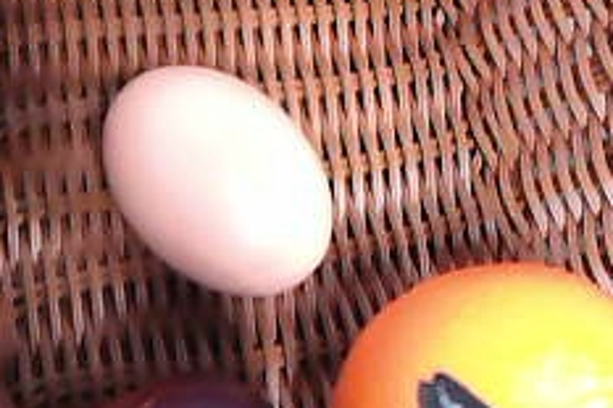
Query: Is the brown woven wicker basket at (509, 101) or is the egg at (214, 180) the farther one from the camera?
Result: the brown woven wicker basket
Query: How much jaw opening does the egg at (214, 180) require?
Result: ~6.0 cm
